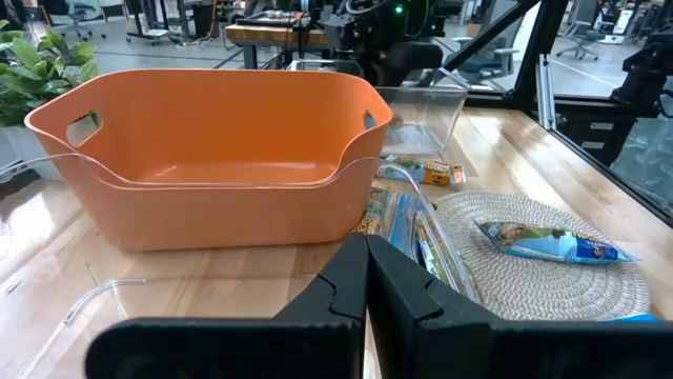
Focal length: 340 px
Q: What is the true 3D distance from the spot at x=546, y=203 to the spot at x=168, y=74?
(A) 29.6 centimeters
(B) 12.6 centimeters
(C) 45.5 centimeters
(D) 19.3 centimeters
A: C
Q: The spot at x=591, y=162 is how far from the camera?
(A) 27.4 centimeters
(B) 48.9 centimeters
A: B
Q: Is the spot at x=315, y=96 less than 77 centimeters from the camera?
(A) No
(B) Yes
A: B
